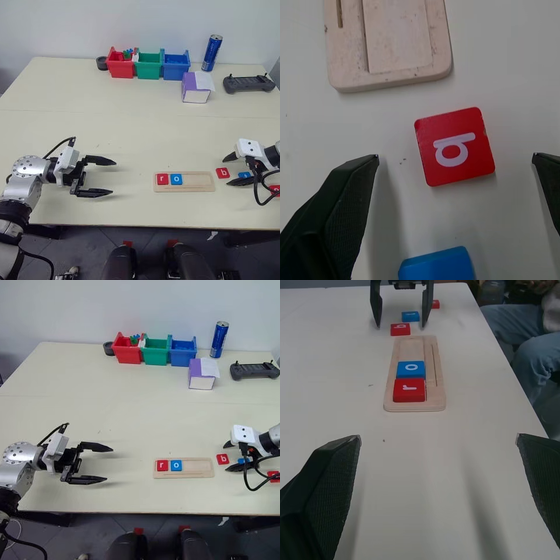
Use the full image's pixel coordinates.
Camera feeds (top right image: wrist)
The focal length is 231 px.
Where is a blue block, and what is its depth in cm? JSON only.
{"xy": [437, 263], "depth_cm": 10.4}
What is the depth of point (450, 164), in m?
0.106
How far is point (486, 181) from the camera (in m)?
0.121
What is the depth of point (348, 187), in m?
0.070
